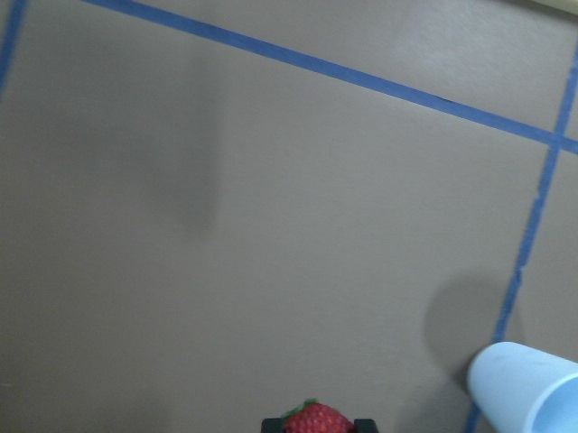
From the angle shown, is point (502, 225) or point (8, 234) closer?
point (8, 234)

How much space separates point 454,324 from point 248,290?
0.527 feet

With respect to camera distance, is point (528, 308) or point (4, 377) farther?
point (528, 308)

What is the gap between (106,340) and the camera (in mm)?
297

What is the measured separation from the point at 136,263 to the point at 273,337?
0.112m

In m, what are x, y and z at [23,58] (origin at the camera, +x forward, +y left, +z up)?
(0.282, 0.179, 0.109)

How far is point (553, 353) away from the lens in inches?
13.14

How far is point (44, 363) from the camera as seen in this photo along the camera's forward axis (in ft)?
0.962

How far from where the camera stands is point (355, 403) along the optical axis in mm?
319

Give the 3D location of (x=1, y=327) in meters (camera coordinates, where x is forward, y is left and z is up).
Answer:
(0.289, 0.199, -0.075)

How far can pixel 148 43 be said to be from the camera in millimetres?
290

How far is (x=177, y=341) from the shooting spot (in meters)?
0.302

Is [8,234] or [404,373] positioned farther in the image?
[404,373]

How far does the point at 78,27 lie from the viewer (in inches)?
11.22

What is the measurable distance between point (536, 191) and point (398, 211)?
112mm

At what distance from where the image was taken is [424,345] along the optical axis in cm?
32.2

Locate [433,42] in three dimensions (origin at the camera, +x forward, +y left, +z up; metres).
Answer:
(0.310, -0.107, 0.131)

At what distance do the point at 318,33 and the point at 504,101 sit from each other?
150mm

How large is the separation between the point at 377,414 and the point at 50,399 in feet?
0.783

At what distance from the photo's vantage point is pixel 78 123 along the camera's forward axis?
0.288 metres

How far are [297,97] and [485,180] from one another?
0.156 metres
